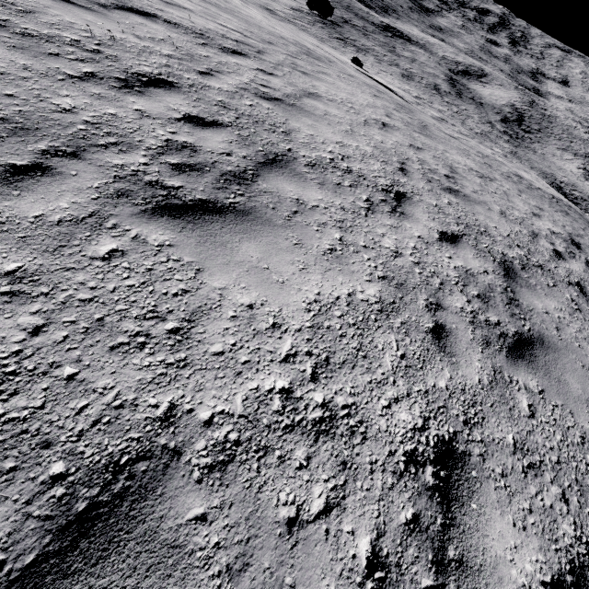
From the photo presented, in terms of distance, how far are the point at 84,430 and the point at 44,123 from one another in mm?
3109

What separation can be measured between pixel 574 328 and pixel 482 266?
5.46 feet

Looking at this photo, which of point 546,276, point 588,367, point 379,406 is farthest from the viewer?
point 546,276

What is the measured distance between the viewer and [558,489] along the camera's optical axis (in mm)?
2463

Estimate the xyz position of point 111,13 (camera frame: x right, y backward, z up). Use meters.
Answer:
(-3.57, -5.75, 5.49)

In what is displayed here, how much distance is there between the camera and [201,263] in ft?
8.43

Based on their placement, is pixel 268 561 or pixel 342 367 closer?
pixel 268 561

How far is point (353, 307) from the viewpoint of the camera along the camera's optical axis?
9.50 ft

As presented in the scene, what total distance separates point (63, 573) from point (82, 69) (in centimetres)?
519

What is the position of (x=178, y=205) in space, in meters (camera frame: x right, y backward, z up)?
(-1.15, -2.91, 0.88)

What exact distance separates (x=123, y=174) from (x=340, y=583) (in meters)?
3.59

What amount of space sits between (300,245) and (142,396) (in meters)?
2.09

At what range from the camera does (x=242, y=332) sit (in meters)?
2.29

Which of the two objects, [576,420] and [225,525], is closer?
[225,525]

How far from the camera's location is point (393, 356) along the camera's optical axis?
2.68 m

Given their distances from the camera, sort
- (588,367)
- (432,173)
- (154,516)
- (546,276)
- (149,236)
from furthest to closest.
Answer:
(432,173)
(546,276)
(588,367)
(149,236)
(154,516)

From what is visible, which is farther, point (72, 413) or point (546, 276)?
point (546, 276)

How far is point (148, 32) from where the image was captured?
18.9ft

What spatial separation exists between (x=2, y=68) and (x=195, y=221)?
9.62 feet

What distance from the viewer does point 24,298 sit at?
1.88 metres

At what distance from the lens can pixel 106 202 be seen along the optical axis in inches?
103

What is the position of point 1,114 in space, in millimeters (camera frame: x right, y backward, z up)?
(-2803, -2816, 1721)

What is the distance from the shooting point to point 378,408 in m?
2.29
